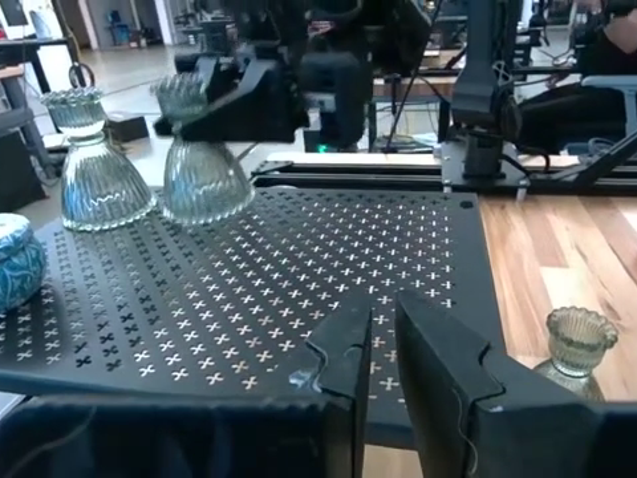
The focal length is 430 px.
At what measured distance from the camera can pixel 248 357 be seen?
189 mm

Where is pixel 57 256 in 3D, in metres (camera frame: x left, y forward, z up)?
(0.168, 0.285, -0.012)

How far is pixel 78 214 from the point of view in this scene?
316 mm

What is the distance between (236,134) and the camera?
304mm

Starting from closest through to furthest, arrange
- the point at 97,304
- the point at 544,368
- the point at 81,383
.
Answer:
the point at 81,383 → the point at 97,304 → the point at 544,368

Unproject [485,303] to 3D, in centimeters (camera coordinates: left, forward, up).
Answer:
(-8.3, 20.8, -3.2)

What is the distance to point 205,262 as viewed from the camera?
26.5 cm

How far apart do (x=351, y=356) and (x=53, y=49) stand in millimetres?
4674

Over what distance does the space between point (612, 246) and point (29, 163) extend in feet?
12.18

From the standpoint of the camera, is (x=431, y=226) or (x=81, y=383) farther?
(x=431, y=226)

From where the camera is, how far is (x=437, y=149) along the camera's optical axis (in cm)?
78.3

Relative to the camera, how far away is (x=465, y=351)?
7.0cm

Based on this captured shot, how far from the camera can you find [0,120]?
10.392 feet

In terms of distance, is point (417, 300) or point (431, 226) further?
point (431, 226)

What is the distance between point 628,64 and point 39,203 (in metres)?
3.62

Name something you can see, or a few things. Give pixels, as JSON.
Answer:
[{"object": "ribbed clear glass candle holder", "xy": [205, 157]}]

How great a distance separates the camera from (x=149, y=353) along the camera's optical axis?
0.645 ft

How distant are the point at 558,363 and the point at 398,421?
0.17 metres
